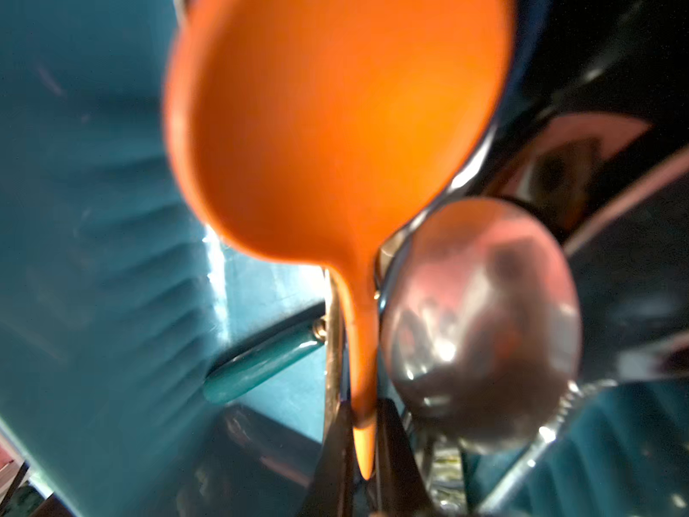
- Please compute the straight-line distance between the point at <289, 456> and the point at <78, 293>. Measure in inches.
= 5.3
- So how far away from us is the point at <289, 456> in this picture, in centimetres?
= 17.2
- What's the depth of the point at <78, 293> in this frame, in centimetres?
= 9.0
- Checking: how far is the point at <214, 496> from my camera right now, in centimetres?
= 16.1
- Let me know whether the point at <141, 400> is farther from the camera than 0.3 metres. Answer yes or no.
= No.
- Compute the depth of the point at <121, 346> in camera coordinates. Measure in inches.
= 4.3
